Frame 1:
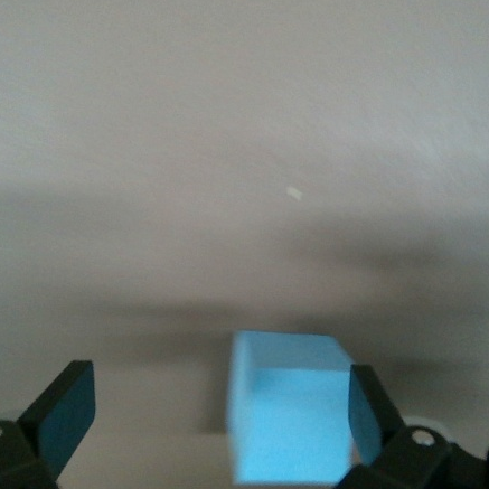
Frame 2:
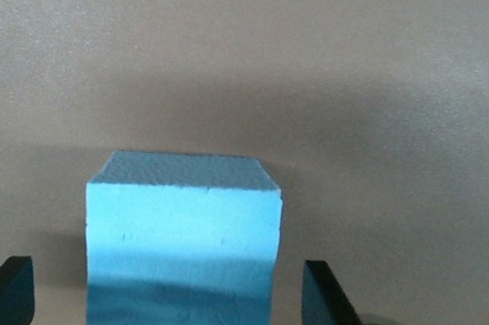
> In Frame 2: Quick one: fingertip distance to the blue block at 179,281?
Looks like 4 cm.
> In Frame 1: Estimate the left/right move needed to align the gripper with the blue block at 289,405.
Best guess: 3 cm to the right.
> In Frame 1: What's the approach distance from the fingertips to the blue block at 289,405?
Close to 4 cm.
